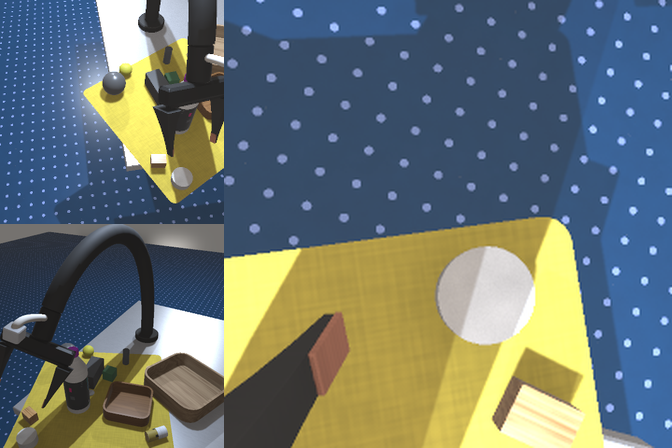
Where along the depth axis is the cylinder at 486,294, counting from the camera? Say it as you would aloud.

eleven inches

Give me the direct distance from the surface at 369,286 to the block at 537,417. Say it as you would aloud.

four inches

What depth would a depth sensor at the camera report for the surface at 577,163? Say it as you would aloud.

thirty-nine inches

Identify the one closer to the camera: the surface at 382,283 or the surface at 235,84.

the surface at 382,283

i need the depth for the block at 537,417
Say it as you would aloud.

eleven inches

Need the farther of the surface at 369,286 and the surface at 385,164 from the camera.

the surface at 385,164

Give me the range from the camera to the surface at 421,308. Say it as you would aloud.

twelve inches

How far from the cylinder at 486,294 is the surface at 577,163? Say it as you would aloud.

thirty inches

